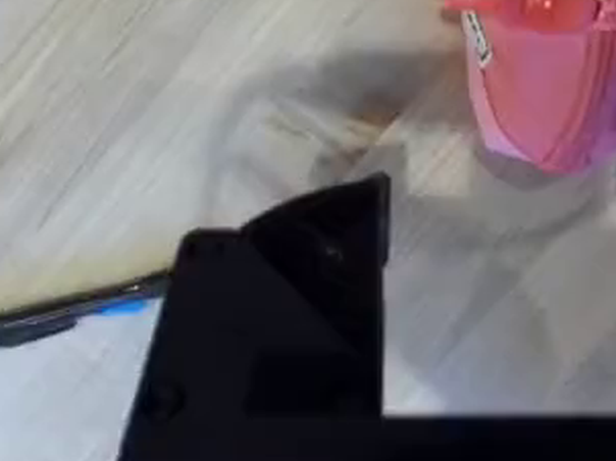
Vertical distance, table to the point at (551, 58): 7.5 centimeters.
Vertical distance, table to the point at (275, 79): 0.0 centimeters.
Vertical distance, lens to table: 34.3 centimeters.
